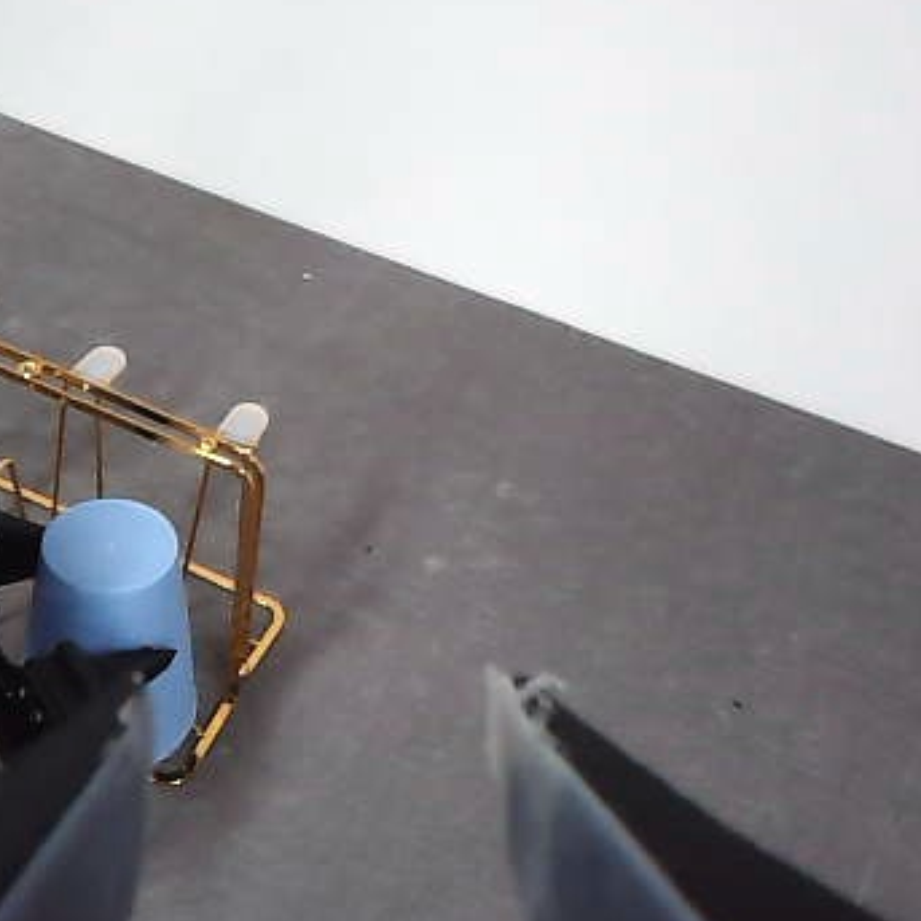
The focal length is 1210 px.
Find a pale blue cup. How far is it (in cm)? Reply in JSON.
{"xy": [106, 586], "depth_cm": 48.0}
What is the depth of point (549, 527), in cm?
74.6
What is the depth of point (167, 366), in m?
0.800
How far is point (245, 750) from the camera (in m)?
0.606
